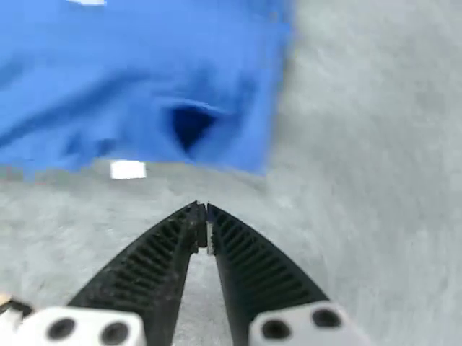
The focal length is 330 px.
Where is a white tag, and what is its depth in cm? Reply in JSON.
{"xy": [123, 169], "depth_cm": 21.0}
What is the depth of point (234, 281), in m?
0.09
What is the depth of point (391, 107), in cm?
22.7
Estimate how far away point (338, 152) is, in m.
0.23
